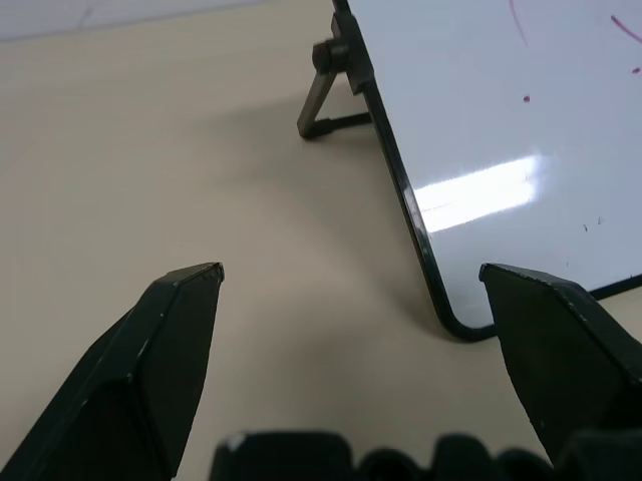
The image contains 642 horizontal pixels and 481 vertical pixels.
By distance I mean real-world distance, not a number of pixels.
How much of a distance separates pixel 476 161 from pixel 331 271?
3.04 inches

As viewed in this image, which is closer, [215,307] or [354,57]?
[215,307]

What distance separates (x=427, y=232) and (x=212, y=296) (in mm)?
93

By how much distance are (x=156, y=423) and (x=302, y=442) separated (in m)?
0.025

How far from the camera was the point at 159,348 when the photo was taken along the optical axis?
2.56 inches

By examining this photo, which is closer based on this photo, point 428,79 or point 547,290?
point 547,290

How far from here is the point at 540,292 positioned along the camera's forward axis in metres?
0.079

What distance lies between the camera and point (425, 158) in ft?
0.530

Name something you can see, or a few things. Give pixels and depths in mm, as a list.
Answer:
- small stand (313, 104): 195 mm

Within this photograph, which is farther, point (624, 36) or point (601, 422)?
point (624, 36)

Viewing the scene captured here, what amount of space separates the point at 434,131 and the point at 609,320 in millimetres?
112

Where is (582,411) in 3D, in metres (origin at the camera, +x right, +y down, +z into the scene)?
(0.044, 0.029, 0.066)

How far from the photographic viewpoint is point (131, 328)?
0.216 feet

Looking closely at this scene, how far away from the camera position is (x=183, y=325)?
0.242ft

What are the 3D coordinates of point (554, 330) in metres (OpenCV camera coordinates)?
(0.044, 0.017, 0.073)

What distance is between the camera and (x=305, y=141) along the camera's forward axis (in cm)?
22.8

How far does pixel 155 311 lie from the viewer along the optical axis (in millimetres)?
69

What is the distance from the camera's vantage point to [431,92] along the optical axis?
0.166 meters
